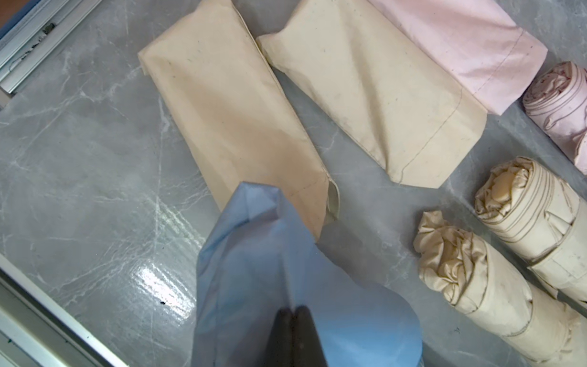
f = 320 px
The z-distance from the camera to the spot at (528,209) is 8.7 in.
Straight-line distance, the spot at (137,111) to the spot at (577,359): 13.3 in.
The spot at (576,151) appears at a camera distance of 9.3 in.
